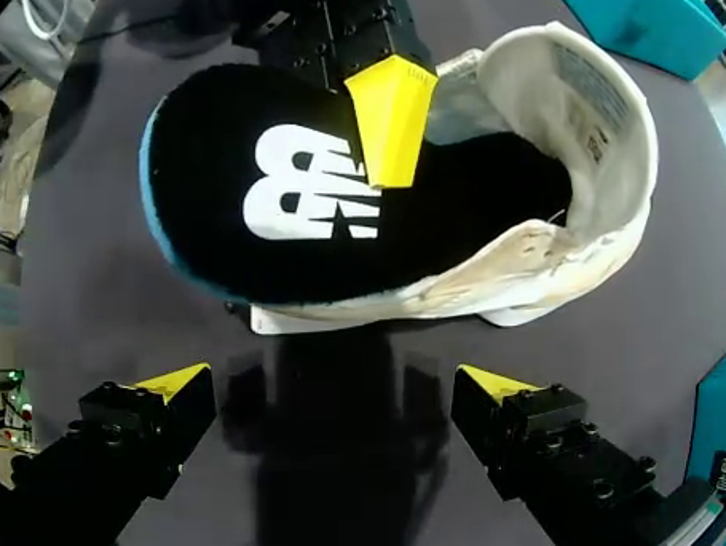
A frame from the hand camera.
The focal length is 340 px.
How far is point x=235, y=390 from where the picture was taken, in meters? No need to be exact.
Around 0.19 m.
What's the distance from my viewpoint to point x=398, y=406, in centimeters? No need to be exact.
Around 19 cm.
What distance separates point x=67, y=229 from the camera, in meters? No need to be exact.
Around 0.19 m.
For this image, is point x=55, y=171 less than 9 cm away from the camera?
No.
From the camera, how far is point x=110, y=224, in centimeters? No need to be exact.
Around 20 cm.
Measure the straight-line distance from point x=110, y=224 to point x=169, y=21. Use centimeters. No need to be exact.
Around 23 cm.
